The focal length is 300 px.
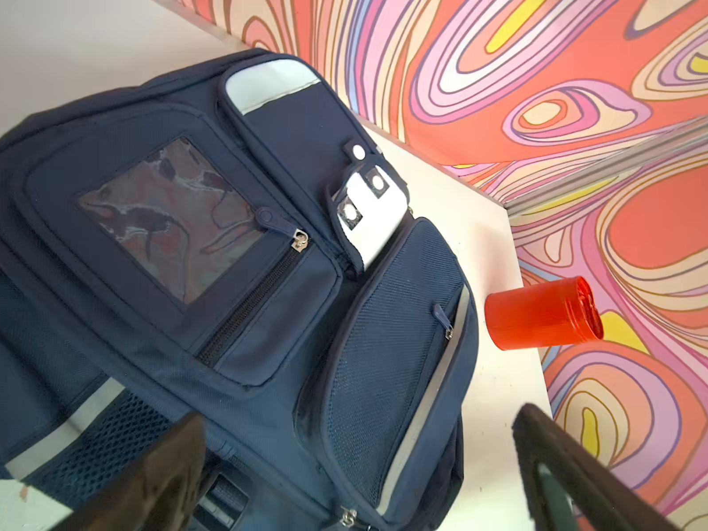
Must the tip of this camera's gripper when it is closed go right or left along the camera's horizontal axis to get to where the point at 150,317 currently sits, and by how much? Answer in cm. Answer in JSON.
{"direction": "left", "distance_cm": 10.7}

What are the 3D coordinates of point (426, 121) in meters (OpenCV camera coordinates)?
(0.133, -0.249, 0.548)

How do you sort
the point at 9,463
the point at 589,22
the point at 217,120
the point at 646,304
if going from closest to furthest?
the point at 9,463
the point at 217,120
the point at 589,22
the point at 646,304

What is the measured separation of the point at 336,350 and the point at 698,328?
2.382 ft

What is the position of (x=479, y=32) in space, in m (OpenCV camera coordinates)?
(0.173, -0.303, 0.411)

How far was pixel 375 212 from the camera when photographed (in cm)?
27.9

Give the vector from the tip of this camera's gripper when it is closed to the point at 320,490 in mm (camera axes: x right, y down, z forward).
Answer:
(-22, 95, 110)

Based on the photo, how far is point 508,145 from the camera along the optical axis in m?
0.620

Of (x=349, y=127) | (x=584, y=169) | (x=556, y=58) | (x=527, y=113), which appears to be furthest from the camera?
(x=584, y=169)

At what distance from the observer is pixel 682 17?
413 millimetres

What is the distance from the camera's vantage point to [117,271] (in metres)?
0.154

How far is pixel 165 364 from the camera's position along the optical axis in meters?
0.157

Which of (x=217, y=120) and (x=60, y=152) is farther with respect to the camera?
(x=217, y=120)

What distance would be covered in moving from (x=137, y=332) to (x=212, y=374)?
0.043 m

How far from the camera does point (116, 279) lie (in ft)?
0.502

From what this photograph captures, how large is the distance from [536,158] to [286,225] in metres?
0.666

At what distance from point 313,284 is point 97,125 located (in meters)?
0.156

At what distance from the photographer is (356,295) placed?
0.238m

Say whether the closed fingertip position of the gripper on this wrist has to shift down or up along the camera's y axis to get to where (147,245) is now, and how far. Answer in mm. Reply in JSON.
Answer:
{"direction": "up", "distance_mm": 60}

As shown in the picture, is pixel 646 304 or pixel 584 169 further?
pixel 584 169

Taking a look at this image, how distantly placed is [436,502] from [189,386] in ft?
0.841

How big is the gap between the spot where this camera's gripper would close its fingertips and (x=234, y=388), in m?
0.098

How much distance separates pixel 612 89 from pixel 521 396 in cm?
53.9

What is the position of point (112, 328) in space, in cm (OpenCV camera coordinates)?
(-12.3, 3.0, 14.9)

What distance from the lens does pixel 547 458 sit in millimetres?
73

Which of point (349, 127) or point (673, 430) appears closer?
point (349, 127)

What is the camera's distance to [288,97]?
264 mm
